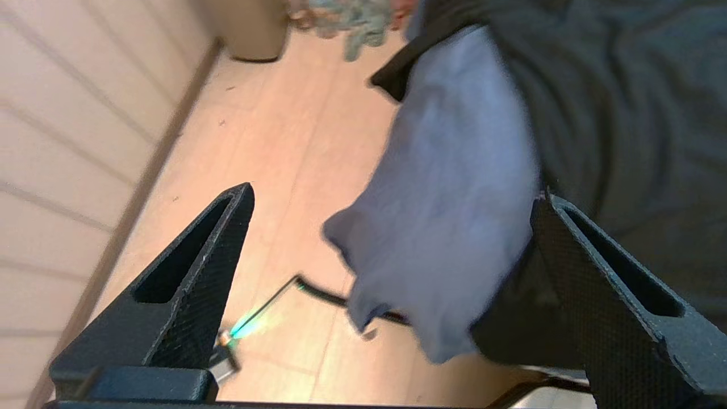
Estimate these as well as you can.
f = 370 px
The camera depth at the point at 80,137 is 79 cm.
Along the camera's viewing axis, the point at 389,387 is 80 cm out.
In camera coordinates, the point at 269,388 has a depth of 82 cm.
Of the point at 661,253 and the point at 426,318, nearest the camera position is the point at 661,253.
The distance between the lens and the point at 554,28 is 37 cm.
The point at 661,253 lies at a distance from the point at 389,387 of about 65 cm.
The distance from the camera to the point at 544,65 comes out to 35 cm.
